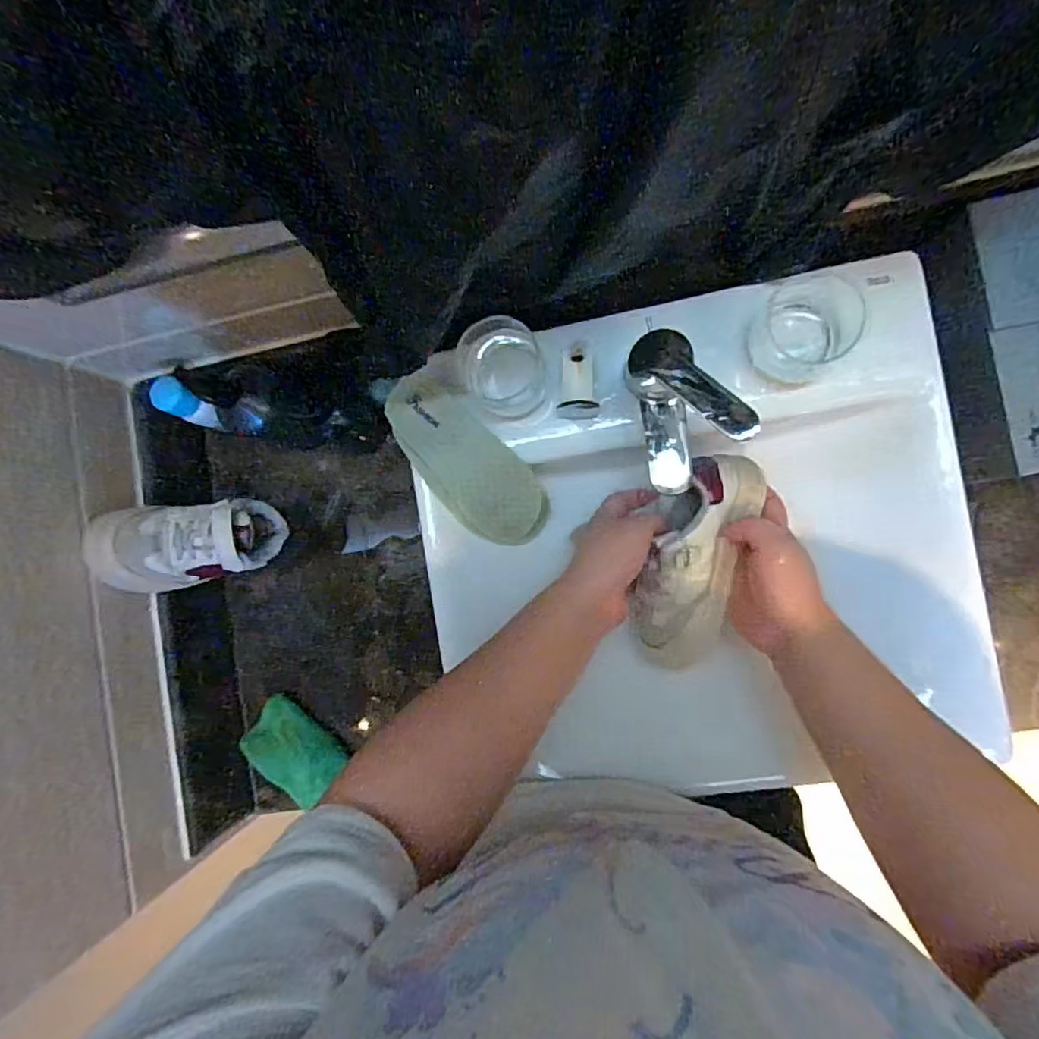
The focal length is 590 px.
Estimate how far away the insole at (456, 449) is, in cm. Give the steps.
Edges: (391, 391), (534, 535)
Physical size ≈ 19.2 cm
Apparent size = √((534 − 391)² + (535 − 391)²) = 203 px
Distance from the camera = focal length × physical size ÷ apparent size = 590 × 19.2 ÷ 203 = 55.8 cm
